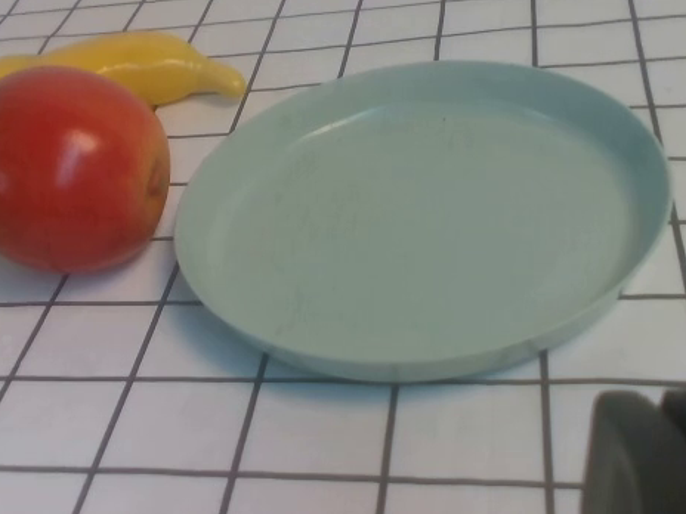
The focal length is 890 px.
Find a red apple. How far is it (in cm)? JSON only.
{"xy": [62, 149], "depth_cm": 32.7}
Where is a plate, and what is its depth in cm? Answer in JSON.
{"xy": [420, 222], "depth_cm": 36.4}
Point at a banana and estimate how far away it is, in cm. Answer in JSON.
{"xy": [154, 64], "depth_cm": 45.1}
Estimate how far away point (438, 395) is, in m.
0.299
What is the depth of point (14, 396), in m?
0.337
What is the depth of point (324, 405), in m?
0.305
